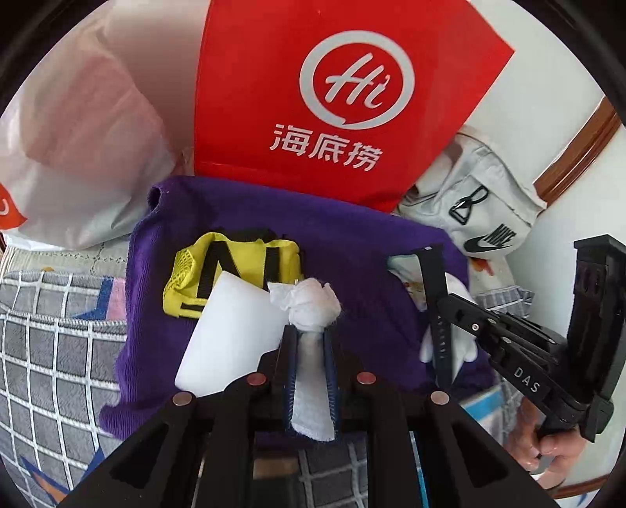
depth at pixel (169,358):
0.135 m
pixel (410,256) minus the white crumpled cloth @ (313,303) depth:
0.135 m
the red paper bag @ (337,98) distance from the white sponge block @ (231,336):
0.173 m
